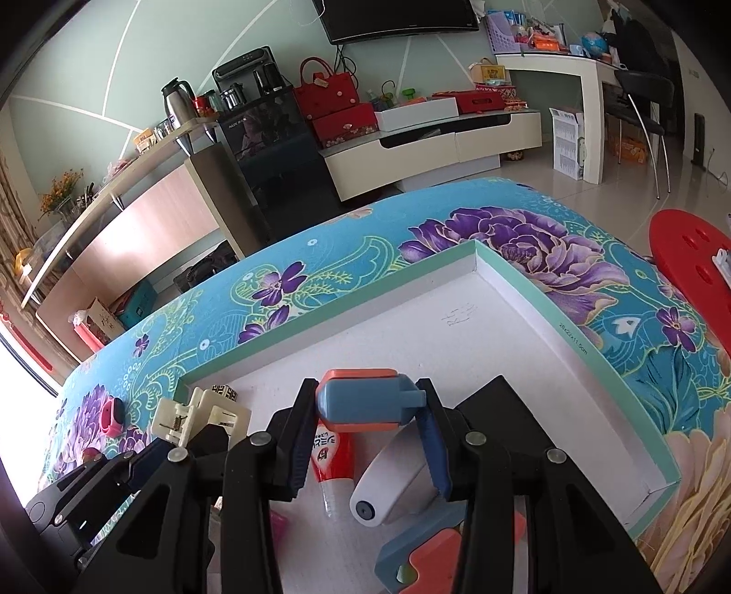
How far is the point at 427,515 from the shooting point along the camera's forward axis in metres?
0.107

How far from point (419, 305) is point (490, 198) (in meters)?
0.196

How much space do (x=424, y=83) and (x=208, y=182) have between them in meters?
1.307

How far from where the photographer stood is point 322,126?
1104 millimetres

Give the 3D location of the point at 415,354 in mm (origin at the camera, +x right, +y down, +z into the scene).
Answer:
(36, 28, 190)

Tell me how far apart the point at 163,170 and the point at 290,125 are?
0.837 m

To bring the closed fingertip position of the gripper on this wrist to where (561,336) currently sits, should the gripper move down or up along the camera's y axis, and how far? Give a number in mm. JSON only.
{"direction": "up", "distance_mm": 22}

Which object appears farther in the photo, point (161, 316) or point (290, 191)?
point (290, 191)

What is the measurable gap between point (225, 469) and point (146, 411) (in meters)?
0.281

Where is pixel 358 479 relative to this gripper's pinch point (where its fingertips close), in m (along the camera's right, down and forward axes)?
(-0.004, 0.058, 0.012)

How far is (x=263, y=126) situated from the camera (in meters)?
0.866

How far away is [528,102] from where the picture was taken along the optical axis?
1.232m

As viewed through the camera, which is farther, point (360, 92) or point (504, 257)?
point (360, 92)

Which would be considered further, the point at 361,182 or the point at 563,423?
the point at 361,182

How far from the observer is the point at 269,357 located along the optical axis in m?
0.224

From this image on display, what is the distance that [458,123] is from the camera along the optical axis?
109.2 cm

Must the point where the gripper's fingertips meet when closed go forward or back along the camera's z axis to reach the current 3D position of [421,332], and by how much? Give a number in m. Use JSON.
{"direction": "forward", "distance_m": 0.072}

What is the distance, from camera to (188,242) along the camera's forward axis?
1.237 m

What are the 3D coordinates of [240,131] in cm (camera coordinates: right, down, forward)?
(-48.4, -71.5, 84.9)

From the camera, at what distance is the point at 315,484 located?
146mm

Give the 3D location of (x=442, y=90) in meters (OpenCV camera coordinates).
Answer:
(0.464, -1.334, 1.228)

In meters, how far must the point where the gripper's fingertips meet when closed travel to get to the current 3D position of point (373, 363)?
0.068

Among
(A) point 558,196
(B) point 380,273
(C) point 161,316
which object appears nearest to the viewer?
(B) point 380,273

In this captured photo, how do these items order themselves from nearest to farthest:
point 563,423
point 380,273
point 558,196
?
point 563,423 < point 380,273 < point 558,196

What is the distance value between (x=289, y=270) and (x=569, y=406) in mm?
296

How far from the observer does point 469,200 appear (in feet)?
1.006

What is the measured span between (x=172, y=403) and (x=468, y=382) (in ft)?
0.567
